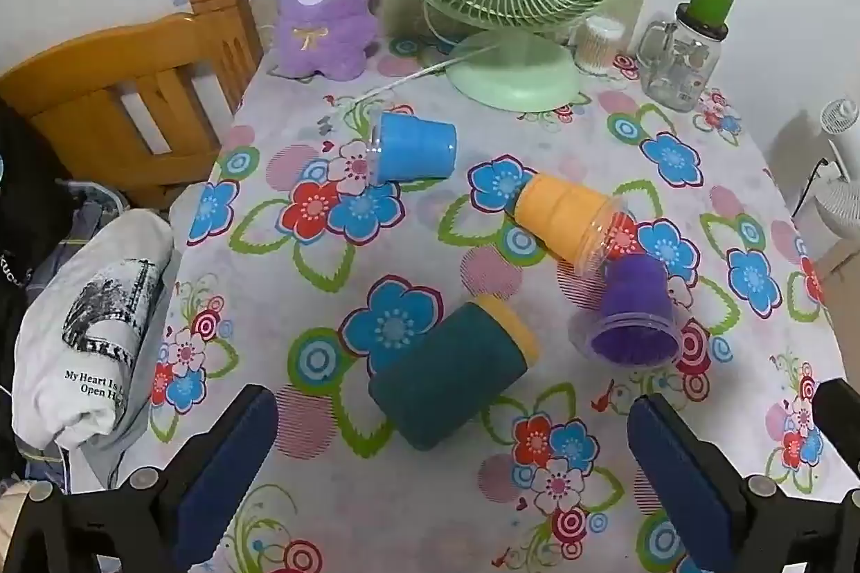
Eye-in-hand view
(1) depth of the green lid
Measure in centimetres. A rough figure will do.
Solution: 36 cm
(2) As seen in the photo, which lies farther from the camera: the blue cup at (x=415, y=147) or the purple cup at (x=637, y=315)?
Solution: the blue cup
(3) How wide is the blue cup at (x=415, y=147) where the fingers would close on it? Measure in centimetres. A rough figure will do.
Solution: 7 cm
(4) Based on this photo, what's the distance between the wooden chair at (x=121, y=90) and the orange cup at (x=575, y=214)? Measure in centimetres. A rough figure will do.
Solution: 76 cm
(5) So how far away from us is the wooden chair in this picture? Measure in centimetres. A rough figure will do.
Solution: 53 cm
(6) What distance separates the flowered tablecloth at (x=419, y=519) from the camera? Measure in centimetres. A rough figure will do.
Solution: 27 cm
